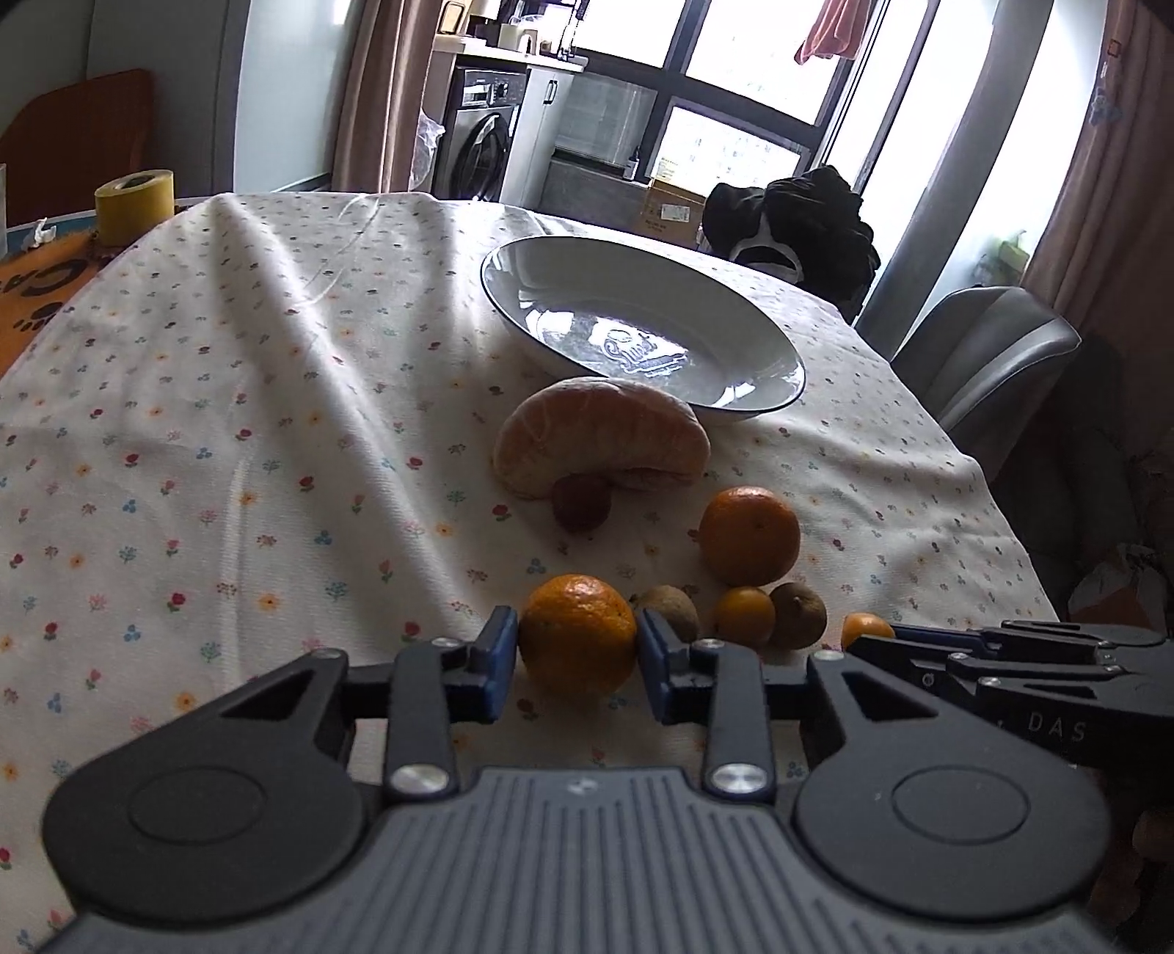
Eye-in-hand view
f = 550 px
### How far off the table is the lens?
The camera is at 16.8 centimeters.

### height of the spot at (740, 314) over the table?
Its height is 3.0 centimeters.

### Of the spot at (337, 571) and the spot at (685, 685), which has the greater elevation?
It's the spot at (685, 685).

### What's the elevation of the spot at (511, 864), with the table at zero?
It's 10.9 centimeters up.

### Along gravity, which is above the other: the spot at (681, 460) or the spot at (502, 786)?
The spot at (502, 786) is higher.

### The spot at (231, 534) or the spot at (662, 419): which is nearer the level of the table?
The spot at (231, 534) is lower.

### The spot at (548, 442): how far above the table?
Its height is 2.4 centimeters.

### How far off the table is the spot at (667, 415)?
Its height is 4.3 centimeters.

